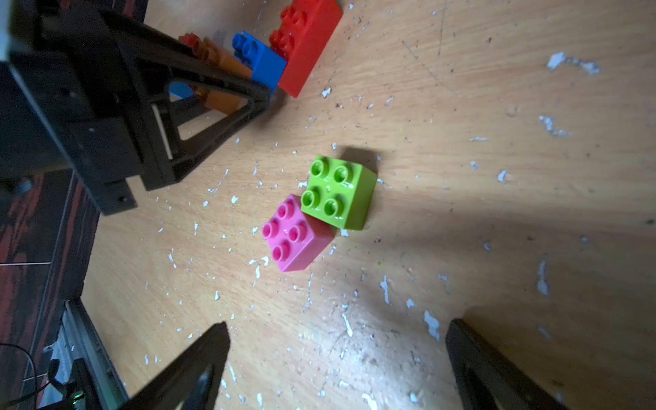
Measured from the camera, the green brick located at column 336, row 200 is 11.2 cm away.
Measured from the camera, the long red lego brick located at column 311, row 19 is 14.9 cm away.
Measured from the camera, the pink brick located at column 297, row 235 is 12.8 cm away.
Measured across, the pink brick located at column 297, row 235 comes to 3.5 cm.
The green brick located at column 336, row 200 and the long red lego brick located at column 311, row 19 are 11.7 cm apart.
